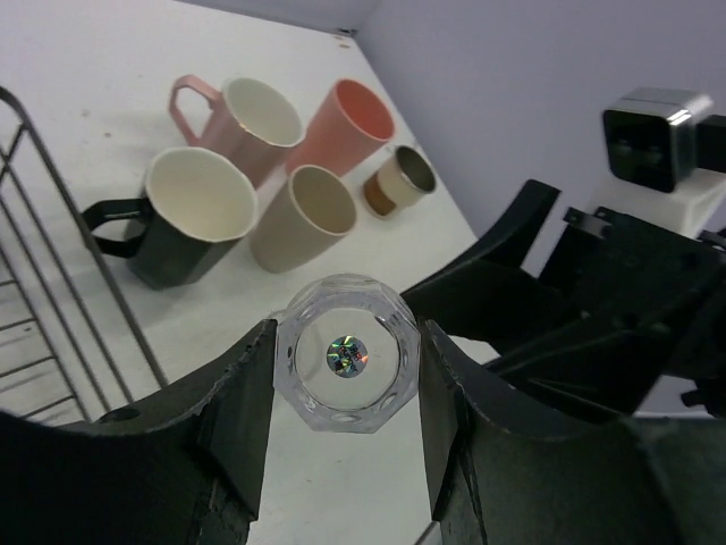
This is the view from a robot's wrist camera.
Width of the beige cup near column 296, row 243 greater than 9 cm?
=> No
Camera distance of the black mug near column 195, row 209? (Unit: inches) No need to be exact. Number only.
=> 13
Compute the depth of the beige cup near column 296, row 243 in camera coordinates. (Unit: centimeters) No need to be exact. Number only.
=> 42
